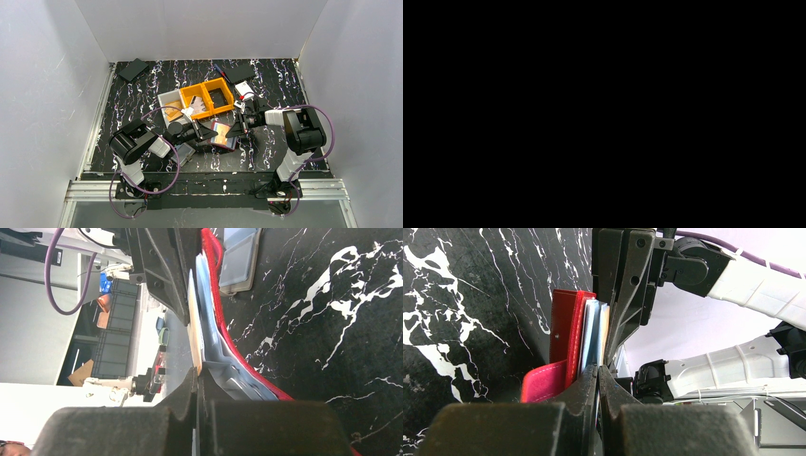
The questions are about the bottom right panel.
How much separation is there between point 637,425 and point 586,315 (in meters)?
0.089

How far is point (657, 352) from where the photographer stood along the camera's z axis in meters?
0.730

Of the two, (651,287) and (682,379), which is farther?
(682,379)

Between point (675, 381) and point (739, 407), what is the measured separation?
0.588 metres

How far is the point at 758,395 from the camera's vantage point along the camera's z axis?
2.275ft

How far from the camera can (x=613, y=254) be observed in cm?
19.0

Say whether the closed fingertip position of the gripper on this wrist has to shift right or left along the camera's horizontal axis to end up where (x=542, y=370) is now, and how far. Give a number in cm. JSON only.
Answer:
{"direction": "left", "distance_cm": 2.7}

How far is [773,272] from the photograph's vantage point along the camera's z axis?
0.261 m

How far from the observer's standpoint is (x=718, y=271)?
25.6 centimetres

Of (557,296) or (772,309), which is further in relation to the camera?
(772,309)

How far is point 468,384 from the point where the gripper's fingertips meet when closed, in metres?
0.100

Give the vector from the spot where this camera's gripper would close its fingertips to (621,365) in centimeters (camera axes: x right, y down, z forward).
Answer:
(6.9, 5.0, 51.8)

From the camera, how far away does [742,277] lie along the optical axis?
261 mm

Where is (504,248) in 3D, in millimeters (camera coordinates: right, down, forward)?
(-101, -100, 213)

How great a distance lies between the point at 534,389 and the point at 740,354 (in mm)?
391

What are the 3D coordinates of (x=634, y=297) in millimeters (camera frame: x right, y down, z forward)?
(36, -50, 220)

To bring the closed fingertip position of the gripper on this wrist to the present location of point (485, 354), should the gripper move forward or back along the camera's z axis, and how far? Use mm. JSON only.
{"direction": "forward", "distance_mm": 25}

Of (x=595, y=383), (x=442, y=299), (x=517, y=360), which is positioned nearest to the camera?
(x=595, y=383)

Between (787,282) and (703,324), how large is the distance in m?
0.390

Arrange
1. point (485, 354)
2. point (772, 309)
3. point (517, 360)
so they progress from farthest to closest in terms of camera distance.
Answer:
point (772, 309)
point (517, 360)
point (485, 354)

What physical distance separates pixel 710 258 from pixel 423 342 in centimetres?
29.3

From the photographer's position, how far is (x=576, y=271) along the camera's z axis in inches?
15.83

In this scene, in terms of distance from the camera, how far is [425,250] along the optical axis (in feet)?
0.454

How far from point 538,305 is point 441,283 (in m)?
0.121

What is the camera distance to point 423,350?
5.10 inches

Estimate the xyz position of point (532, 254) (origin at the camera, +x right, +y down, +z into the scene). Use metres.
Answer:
(-0.088, -0.116, 0.264)

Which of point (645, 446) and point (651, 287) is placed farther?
point (651, 287)
